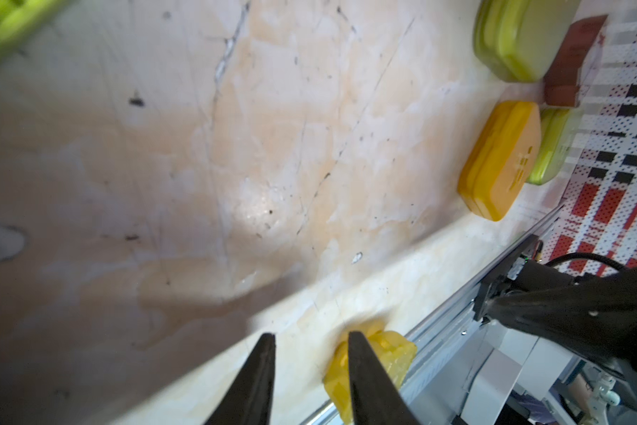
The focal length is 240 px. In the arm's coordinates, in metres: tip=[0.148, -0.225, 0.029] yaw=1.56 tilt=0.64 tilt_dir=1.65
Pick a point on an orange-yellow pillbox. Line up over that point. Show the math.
Orange-yellow pillbox: at (501, 162)
Going straight down, the gripper lands at: (282, 310)
Gap right in the image ≈ 0.157 m
Gap up in the image ≈ 0.047 m
Image right, in the arm's axes = (cos(yaw), sin(yaw)) = (cos(1.56), sin(1.56)) = (0.011, 1.000)
Image up, in the arm's axes = (-sin(yaw), cos(yaw)) = (-1.000, 0.011)
Move = gap right × image right + gap up × image up = 0.157 × (0.011, 1.000) + 0.047 × (-1.000, 0.011) = (-0.045, 0.158) m
Goal = tip + move = (0.148, -0.225) + (-0.045, 0.158) = (0.103, -0.067) m
Distance to move = √((-0.045)² + 0.158²) = 0.164 m
Already lined up (within 0.02 m)? 0.164 ≥ 0.02, so no
